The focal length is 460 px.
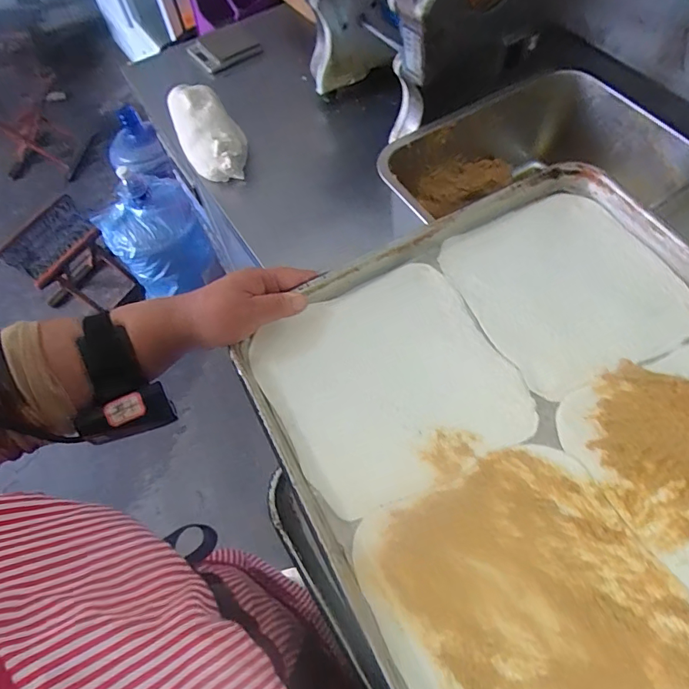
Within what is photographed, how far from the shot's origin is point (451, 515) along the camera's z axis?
0.334 meters

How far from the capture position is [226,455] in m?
1.389

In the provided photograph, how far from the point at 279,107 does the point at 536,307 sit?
88.3 cm

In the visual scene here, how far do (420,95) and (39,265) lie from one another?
1.220 metres

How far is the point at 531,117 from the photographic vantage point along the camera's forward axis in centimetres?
67.3

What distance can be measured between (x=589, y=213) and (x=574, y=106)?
299 mm

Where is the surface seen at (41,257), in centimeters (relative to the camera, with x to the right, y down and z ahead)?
(-90.6, -26.1, 136.0)

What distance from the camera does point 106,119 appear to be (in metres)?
2.056

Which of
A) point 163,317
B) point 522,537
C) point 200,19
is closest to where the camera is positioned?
point 522,537

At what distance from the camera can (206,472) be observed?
54.42 inches

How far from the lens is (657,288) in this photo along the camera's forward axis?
0.414 meters

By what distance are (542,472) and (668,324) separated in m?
0.183

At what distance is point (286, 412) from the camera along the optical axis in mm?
379

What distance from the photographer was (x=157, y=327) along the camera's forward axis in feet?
1.209

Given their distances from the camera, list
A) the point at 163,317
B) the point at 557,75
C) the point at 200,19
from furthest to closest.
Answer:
the point at 200,19, the point at 557,75, the point at 163,317

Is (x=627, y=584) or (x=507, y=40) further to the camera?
(x=507, y=40)

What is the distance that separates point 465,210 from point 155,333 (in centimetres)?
30.6

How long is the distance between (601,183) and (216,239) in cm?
91.7

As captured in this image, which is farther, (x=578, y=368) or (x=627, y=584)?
(x=578, y=368)

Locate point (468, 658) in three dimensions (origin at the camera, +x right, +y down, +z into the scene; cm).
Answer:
(7.9, 20.1, 29.1)

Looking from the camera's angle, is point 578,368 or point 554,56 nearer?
point 578,368

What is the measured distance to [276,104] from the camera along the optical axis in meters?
1.048

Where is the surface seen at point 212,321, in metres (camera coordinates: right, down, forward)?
(-0.108, -0.019, 0.374)
